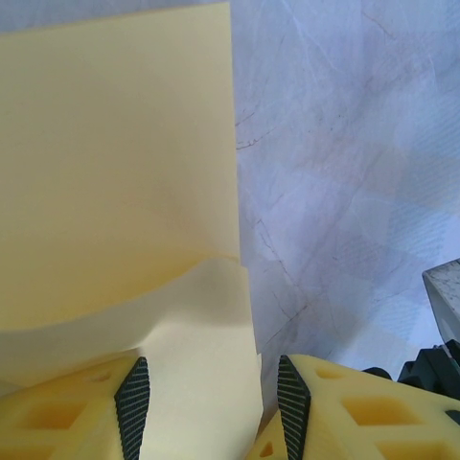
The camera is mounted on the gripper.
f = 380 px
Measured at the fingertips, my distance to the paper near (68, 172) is 6 centimeters.
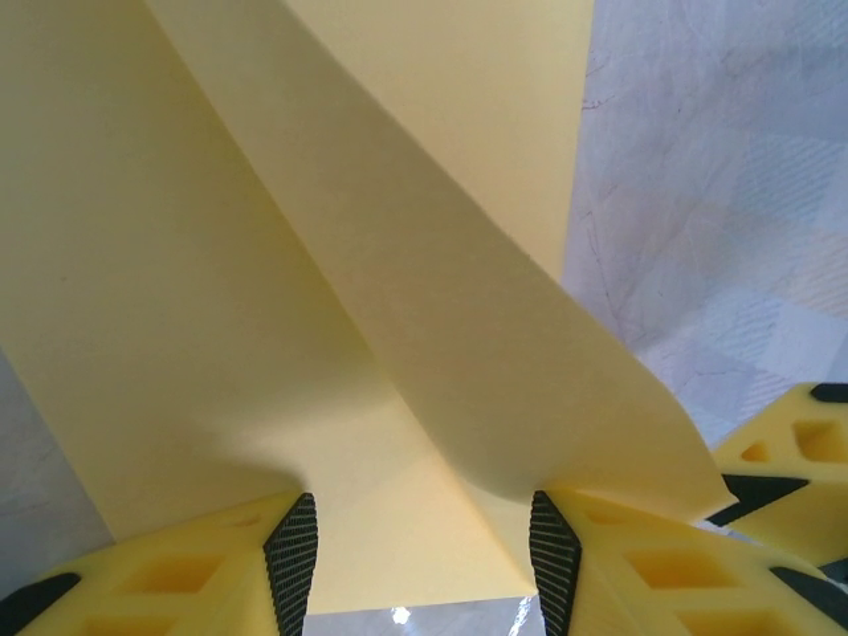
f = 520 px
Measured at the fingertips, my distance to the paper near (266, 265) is 5 centimeters.
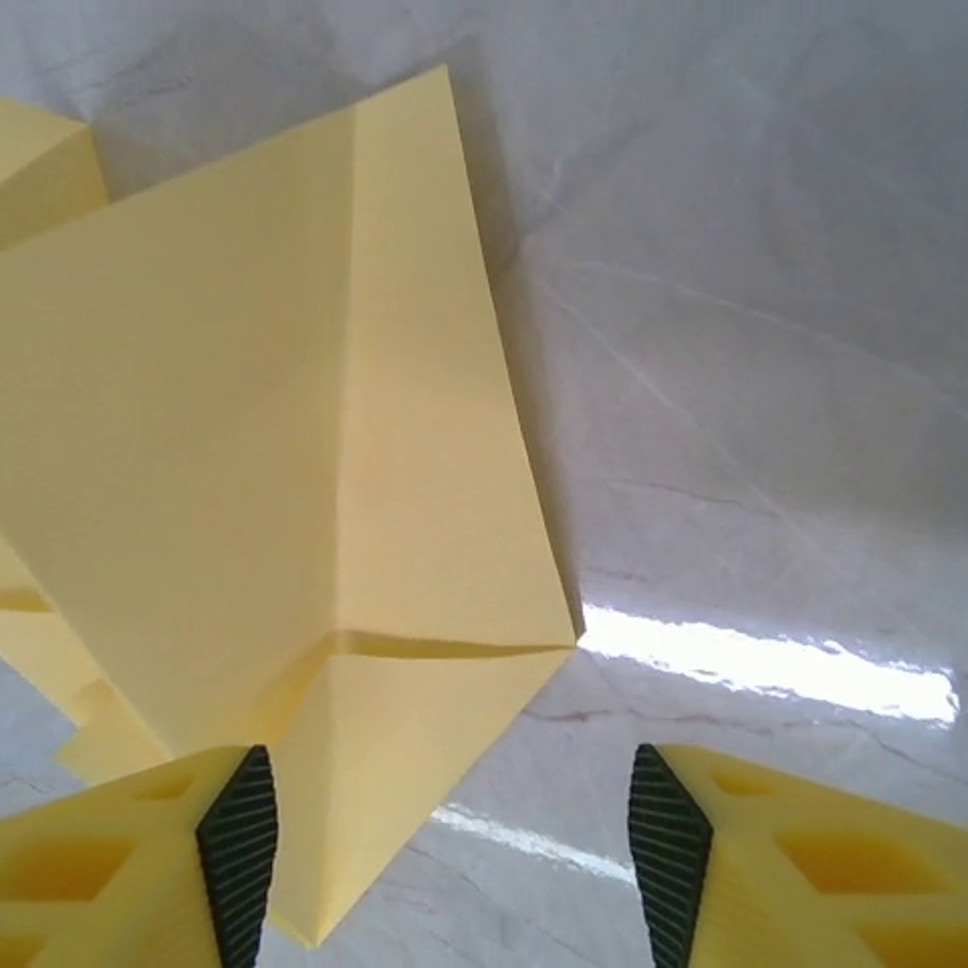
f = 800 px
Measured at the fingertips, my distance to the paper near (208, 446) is 7 centimeters.
